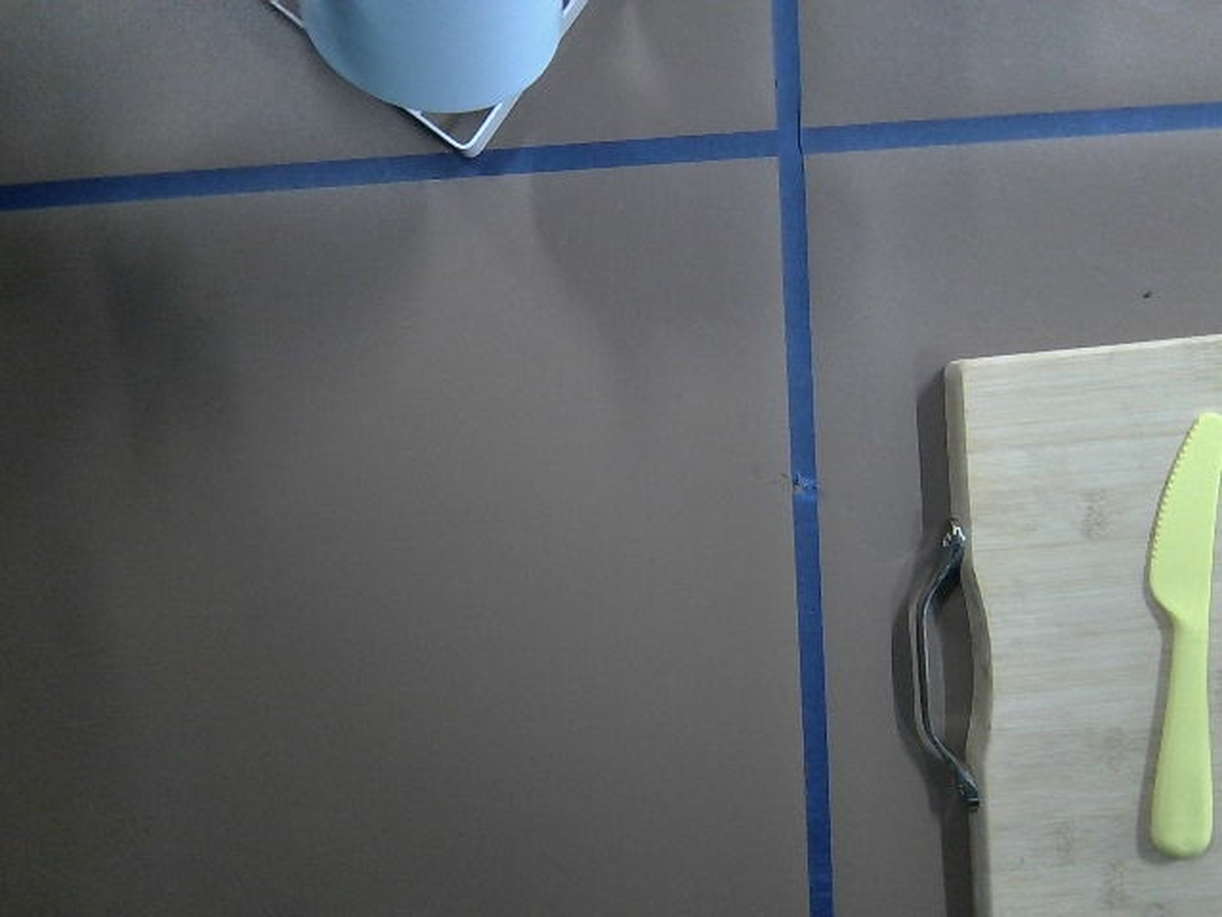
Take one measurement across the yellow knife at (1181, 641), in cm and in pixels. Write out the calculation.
Physical size ~ 16.6 cm
Edge pixels: (1176, 856), (1187, 432)
Size in the image = sqrt((1187 - 1176)**2 + (856 - 432)**2) = 424 px
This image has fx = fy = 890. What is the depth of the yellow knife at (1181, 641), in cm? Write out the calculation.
Distance = focal length * physical size / size in the image = 890 * 16.6 / 424 = 34.8 cm
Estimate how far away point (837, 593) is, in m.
0.36
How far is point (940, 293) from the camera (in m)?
0.34
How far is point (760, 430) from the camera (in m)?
0.35
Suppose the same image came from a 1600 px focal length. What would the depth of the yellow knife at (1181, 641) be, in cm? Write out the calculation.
Distance = focal length * physical size / size in the image = 1600 * 16.6 / 424 = 62.6 cm
